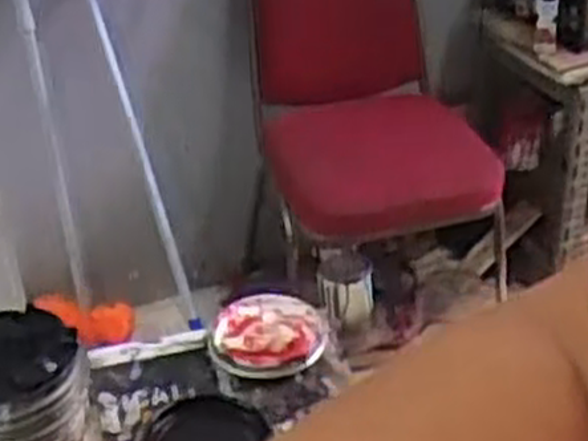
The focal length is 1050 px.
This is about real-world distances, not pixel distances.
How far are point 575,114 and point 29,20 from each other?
1105 millimetres

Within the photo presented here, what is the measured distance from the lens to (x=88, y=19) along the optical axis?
6.580ft

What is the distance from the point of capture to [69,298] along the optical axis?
2.489 meters

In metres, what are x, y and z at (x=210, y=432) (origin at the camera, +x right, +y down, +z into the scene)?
(-0.063, 0.161, 0.798)

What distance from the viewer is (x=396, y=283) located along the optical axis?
236.5cm

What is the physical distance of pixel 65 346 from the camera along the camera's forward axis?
726 mm

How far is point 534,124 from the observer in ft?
8.244

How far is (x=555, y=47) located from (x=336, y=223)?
2.026 feet

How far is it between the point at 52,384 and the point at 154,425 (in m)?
0.108

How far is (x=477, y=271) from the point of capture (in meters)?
2.486

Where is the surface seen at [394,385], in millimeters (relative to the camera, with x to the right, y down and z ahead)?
(28, 46, 291)

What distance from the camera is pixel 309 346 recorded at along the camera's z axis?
931mm

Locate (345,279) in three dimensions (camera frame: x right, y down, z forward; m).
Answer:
(0.111, 0.126, 2.225)

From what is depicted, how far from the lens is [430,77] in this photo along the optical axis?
7.779ft

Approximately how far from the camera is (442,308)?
249.0cm
